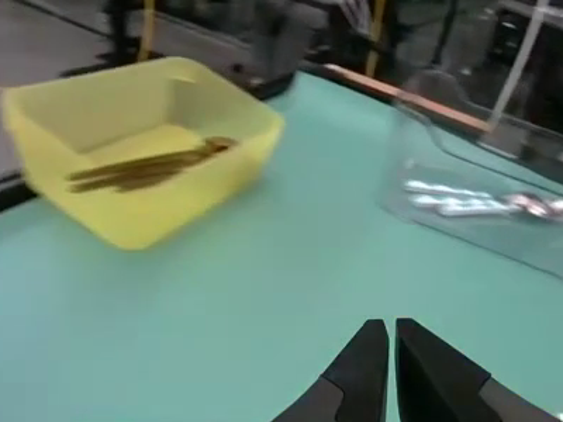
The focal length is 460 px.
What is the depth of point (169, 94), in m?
0.441
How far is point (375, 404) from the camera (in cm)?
6.5
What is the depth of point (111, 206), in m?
0.292
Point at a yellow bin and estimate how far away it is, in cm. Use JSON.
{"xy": [135, 111], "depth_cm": 41.5}
